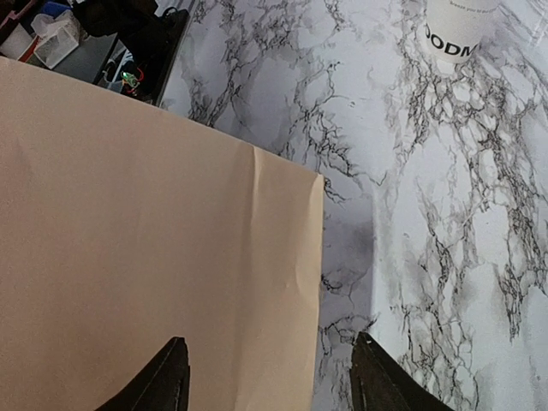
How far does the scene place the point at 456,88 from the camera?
26.5 cm

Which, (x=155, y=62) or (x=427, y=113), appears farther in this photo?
(x=155, y=62)

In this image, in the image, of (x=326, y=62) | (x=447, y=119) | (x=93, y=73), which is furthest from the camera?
(x=93, y=73)

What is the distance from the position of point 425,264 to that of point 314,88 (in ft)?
0.693

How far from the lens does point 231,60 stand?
35.1 centimetres

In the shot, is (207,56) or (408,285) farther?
(207,56)

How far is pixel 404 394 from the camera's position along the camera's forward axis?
56 millimetres

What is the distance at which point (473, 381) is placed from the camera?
0.574 feet

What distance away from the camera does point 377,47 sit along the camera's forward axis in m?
0.306

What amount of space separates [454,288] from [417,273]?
37mm

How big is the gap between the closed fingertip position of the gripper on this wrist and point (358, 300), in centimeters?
15.3

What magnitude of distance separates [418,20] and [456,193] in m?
0.253

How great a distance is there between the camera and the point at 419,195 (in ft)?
0.789

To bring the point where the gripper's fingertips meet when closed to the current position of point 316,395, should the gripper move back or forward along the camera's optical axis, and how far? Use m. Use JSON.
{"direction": "forward", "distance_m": 0.113}

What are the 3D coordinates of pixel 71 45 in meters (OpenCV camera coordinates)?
(-0.438, -0.354, 0.497)

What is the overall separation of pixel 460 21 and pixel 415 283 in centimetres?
26.1

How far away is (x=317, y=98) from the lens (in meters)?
0.299

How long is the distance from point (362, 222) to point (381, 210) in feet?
0.067

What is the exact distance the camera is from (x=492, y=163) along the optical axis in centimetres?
23.1

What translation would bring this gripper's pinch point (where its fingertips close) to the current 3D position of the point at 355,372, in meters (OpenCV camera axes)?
(0.030, 0.007, -0.005)

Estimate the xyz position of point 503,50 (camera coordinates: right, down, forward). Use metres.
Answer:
(0.315, -0.204, 0.266)

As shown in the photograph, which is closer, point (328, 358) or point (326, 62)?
point (328, 358)

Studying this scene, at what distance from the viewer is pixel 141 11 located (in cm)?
29.5

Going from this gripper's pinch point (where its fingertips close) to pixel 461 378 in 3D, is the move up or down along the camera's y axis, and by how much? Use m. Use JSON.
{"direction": "down", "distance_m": 0.094}

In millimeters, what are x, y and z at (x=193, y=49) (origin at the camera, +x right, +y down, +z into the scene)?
(-106, -223, 380)

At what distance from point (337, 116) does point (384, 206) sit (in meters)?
0.105

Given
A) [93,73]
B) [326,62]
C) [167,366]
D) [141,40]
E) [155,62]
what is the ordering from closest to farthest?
[167,366]
[326,62]
[141,40]
[155,62]
[93,73]
